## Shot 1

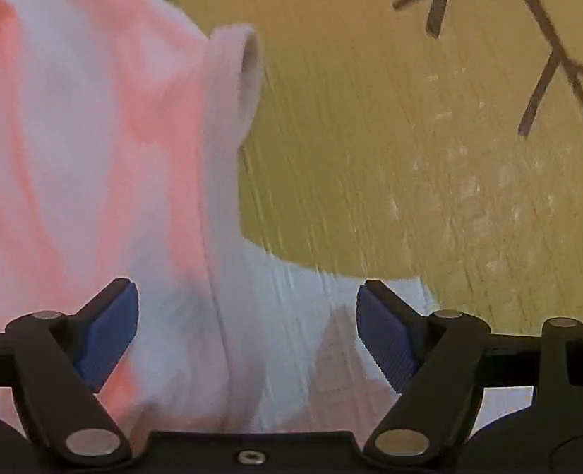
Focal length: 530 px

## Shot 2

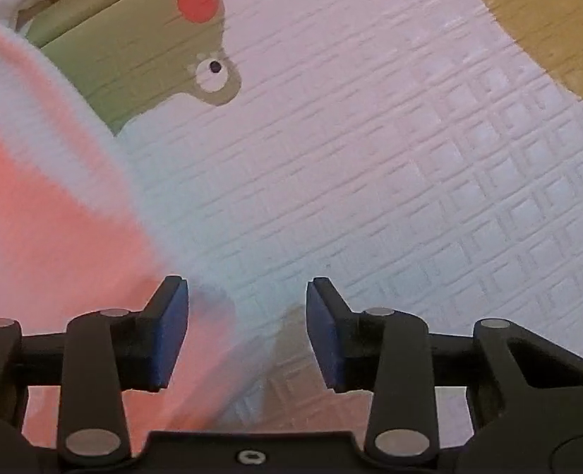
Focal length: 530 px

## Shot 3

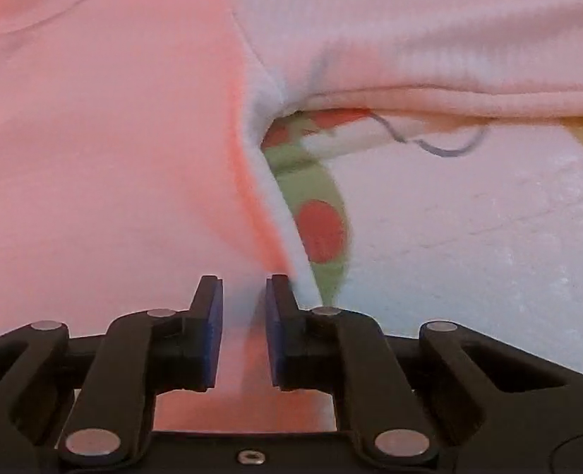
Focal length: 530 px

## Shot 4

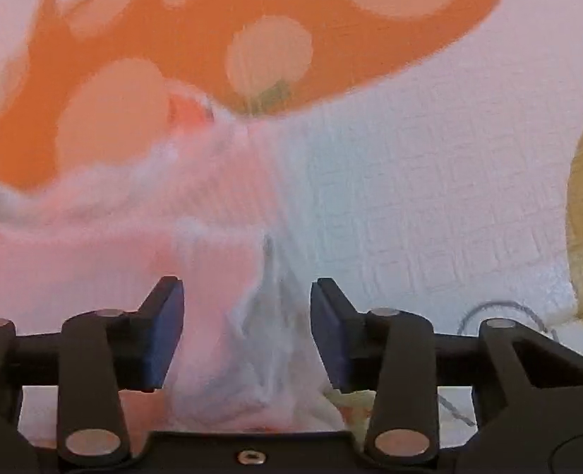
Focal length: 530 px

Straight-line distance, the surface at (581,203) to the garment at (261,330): 13.3 cm.
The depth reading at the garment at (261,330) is 17.7 cm.
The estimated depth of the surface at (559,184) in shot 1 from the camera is 19.4 cm.
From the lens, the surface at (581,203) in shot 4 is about 18.8 cm away.
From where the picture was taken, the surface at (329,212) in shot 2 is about 20.2 cm away.
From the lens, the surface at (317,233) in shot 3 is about 18.2 cm away.
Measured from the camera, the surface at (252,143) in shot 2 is 20.7 cm away.
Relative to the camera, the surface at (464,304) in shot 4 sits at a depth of 19.0 cm.
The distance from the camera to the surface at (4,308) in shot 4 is 22.3 cm.
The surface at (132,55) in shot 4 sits 29.1 cm from the camera.
